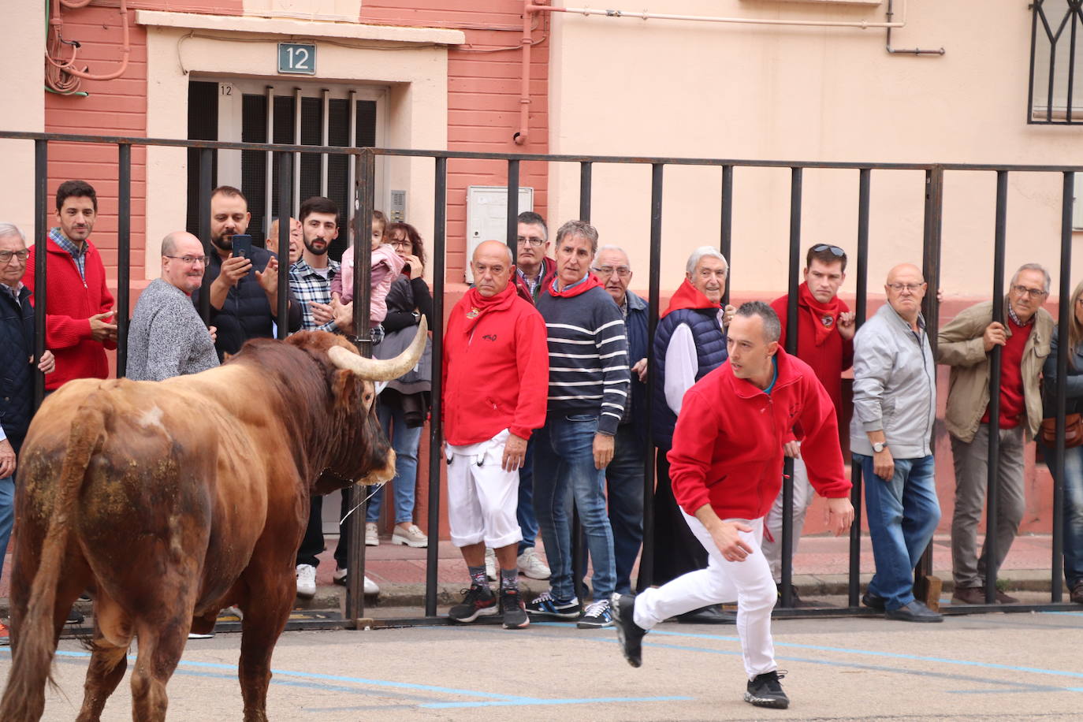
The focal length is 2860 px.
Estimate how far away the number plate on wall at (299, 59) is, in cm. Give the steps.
Edge pixels: (277, 59), (316, 59)
True size ≈ 27.5 cm
Size in the image = 316 − 277 = 39 px
Depth = focal length × true size / size in the image = 2860 × 27.5 / 39 = 2016.7 cm
